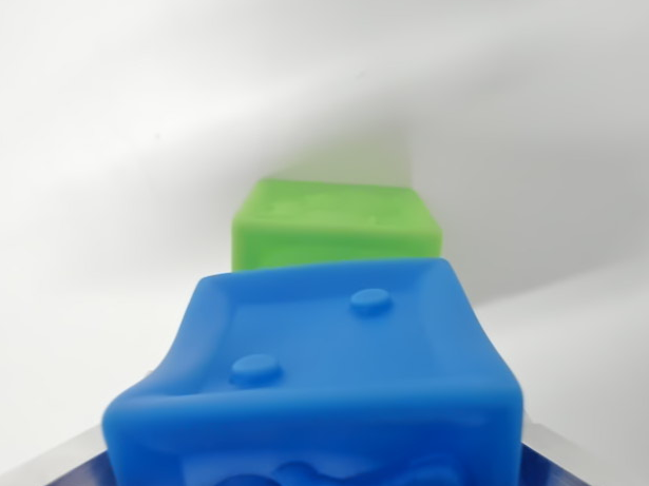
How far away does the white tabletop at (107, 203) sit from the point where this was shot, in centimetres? The depth is 18.7 centimetres.
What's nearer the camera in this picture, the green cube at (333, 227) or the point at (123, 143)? Pretty sure it's the green cube at (333, 227).
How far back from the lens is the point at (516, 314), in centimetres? Close to 19.5 centimetres.
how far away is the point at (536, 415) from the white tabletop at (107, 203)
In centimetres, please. They're about 17.8 centimetres apart.
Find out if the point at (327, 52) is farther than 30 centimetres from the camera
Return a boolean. False
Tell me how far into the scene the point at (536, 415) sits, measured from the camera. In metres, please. 0.207 metres or so.
